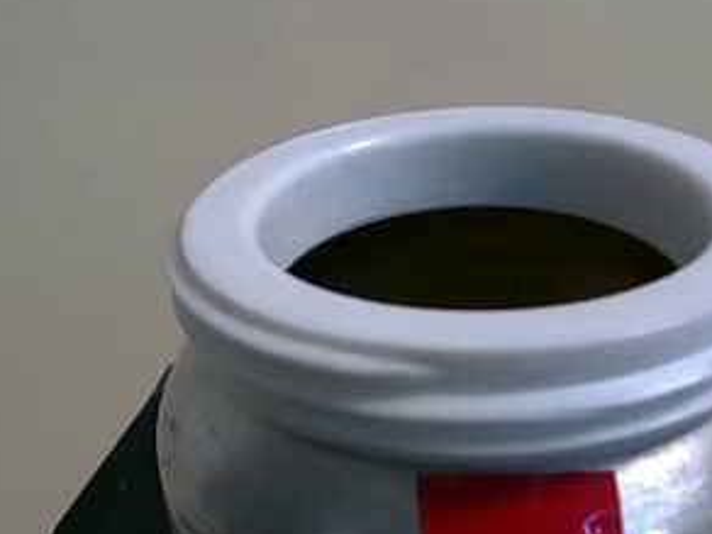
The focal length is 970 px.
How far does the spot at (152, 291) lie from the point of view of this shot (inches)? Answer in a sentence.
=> Along the camera's viewing axis, the spot at (152, 291) is 10.2 in out.
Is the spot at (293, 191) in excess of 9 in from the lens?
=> nope
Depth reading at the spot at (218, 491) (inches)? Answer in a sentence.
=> The photo places the spot at (218, 491) at a depth of 3.1 in.
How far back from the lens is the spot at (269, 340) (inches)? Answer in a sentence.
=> The spot at (269, 340) has a depth from the camera of 2.9 in.
